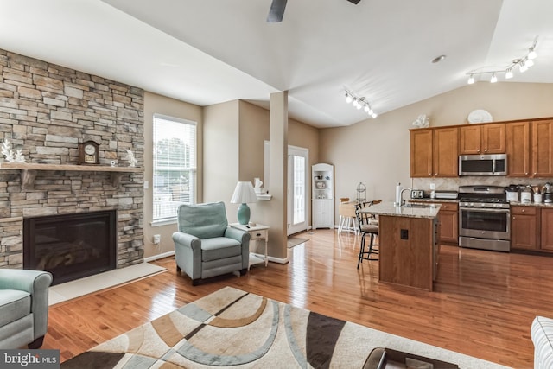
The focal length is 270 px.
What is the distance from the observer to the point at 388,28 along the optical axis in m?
3.14

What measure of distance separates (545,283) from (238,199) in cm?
427

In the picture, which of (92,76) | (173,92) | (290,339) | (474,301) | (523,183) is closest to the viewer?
(290,339)

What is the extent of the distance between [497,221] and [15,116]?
24.4ft

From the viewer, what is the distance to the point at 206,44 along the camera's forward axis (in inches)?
116

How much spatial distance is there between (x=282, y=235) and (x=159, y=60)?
2944mm

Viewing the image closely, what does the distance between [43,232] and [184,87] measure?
8.75 ft

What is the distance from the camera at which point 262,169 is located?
5.33 meters

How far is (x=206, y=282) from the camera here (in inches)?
141

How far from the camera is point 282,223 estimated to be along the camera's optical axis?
171 inches

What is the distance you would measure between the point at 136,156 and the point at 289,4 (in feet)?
10.3

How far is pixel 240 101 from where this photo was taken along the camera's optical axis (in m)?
4.87

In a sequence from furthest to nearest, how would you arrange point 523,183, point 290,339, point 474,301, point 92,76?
point 523,183 > point 92,76 > point 474,301 > point 290,339

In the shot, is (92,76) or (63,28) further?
(92,76)

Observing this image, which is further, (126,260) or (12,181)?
(126,260)

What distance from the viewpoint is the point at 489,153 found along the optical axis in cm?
534

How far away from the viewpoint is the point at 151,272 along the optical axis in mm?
3906

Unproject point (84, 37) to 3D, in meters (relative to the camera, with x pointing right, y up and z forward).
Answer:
(-1.90, 1.45, 2.72)

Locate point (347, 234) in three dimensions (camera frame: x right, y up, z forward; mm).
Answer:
(1715, -1205, 6605)

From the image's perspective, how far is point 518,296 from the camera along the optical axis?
10.3 ft

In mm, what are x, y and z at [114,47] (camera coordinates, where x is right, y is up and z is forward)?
(-1741, 1467, 2951)

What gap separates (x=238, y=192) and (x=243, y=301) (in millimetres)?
1683

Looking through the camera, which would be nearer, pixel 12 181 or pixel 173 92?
pixel 12 181
